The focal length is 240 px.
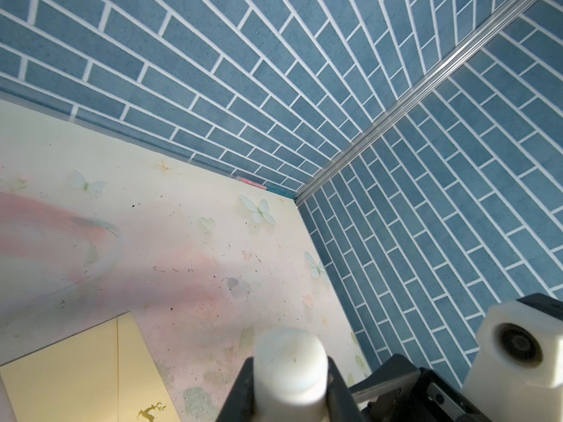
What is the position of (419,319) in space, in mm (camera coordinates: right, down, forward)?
(369, 273, 600)

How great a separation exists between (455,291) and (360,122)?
1.622ft

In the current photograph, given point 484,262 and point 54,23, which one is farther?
point 484,262

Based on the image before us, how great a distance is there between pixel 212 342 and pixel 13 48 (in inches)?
18.31

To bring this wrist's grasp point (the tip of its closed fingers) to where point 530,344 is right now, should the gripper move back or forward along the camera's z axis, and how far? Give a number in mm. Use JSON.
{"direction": "forward", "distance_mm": 29}

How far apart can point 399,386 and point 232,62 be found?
1.654ft

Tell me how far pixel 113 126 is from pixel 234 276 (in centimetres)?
35.2

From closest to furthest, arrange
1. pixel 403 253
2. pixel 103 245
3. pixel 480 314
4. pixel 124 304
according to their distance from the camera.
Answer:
1. pixel 124 304
2. pixel 103 245
3. pixel 480 314
4. pixel 403 253

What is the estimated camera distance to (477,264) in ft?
1.790

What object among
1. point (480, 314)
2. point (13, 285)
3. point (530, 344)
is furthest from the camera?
point (480, 314)

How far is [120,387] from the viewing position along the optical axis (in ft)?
0.818

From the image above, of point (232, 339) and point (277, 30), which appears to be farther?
point (277, 30)

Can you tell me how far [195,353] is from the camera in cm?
32.4

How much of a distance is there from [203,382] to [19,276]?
0.776 feet

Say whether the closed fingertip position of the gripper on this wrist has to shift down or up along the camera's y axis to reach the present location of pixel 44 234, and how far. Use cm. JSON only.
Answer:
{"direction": "up", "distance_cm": 3.2}

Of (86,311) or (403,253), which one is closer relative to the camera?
(86,311)

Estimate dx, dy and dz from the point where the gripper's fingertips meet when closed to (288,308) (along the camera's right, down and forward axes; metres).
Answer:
(0.014, 0.146, 0.422)

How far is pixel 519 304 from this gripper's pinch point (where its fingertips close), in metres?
0.142

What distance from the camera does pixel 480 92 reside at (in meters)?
0.603

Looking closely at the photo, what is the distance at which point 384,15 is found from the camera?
0.491m

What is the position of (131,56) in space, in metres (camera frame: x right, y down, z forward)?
(-0.234, -0.224, 0.396)

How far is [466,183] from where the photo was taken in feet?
1.928

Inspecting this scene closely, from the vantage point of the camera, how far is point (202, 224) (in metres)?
0.472

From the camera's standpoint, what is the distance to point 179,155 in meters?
0.562

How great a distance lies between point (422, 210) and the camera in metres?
0.639

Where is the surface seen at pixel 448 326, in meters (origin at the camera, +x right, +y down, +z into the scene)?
(0.418, 0.270, 0.559)

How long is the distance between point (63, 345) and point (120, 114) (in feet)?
1.223
